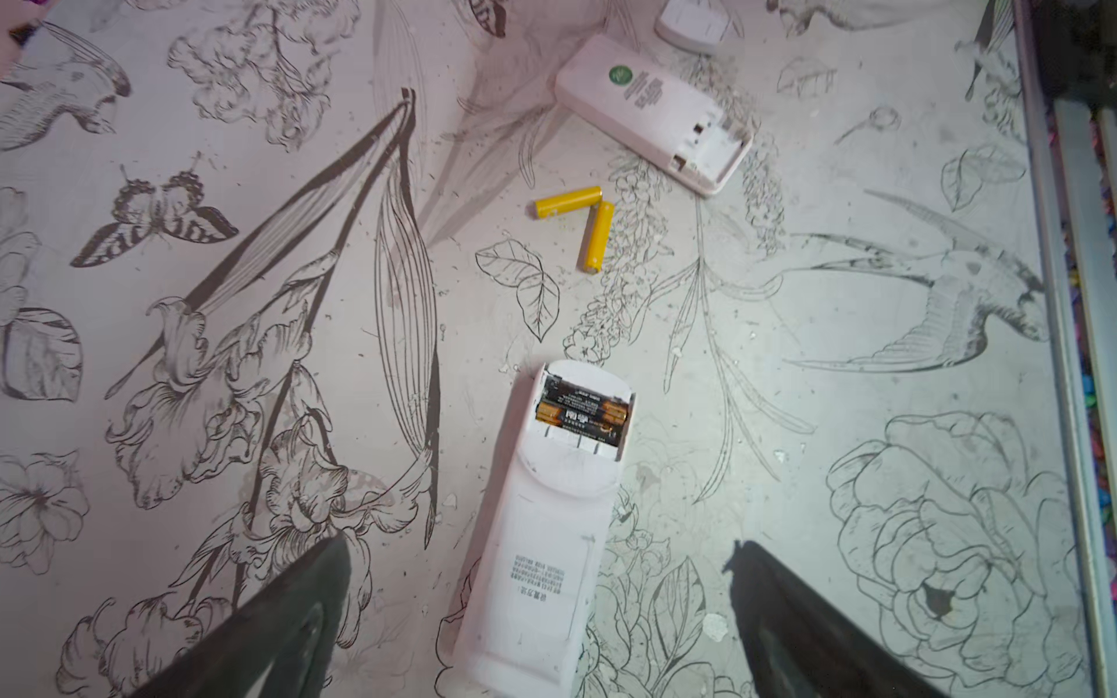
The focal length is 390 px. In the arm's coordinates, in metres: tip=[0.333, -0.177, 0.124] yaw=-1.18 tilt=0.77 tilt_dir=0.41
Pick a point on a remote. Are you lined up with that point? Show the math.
Remote: at (544, 544)
Going straight down, the gripper lands at: (537, 519)
Error right in the picture ≈ 0.003 m
Error up in the picture ≈ -0.011 m
Picture right, in the arm's axes = (cos(yaw), sin(yaw)) = (cos(-1.18), sin(-1.18)) = (0.381, -0.925)
Picture up, in the arm's axes = (-sin(yaw), cos(yaw)) = (0.925, 0.381)
Move = error right * picture right + error up * picture up = 0.003 * (0.381, -0.925) + (-0.011) * (0.925, 0.381) = (-0.009, -0.007) m
New position = tip + move = (0.333, -0.177) + (-0.009, -0.007) = (0.324, -0.184) m
Length of the move = sqrt((-0.009)^2 + (-0.007)^2) = 0.011 m
Lined up (within 0.02 m)? 0.011 < 0.02, so yes
